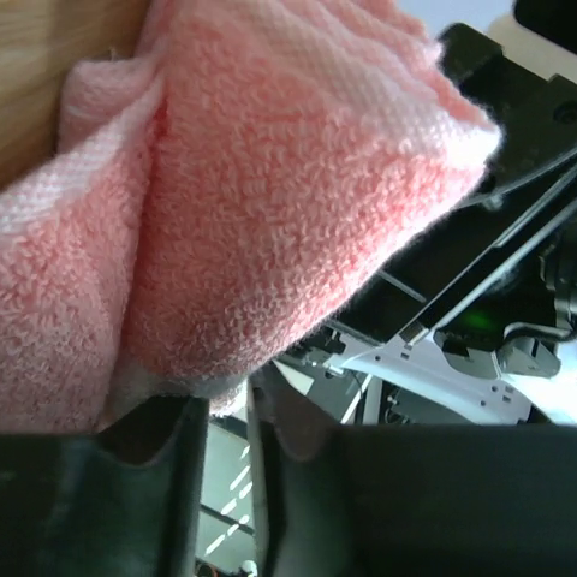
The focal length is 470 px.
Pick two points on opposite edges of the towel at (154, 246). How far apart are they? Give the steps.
Actual size: about 5.7 cm
Edges: (60, 136), (257, 367)
Apparent size = sqrt((257 - 60)^2 + (367 - 136)^2) = 304 px
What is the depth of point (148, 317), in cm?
9.2
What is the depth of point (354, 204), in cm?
6.9
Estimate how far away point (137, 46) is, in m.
0.078
